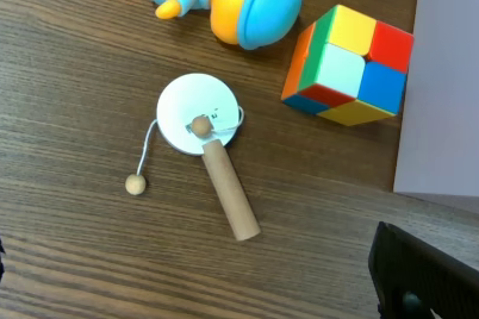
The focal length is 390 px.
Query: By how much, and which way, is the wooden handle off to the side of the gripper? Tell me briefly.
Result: Roughly 2.6 centimeters to the right.
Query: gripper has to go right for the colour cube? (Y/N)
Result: Y
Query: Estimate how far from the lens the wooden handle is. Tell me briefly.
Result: Somewhere near 22.1 centimeters.
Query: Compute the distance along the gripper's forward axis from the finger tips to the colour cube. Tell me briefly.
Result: 12.4 centimeters along the approach axis.
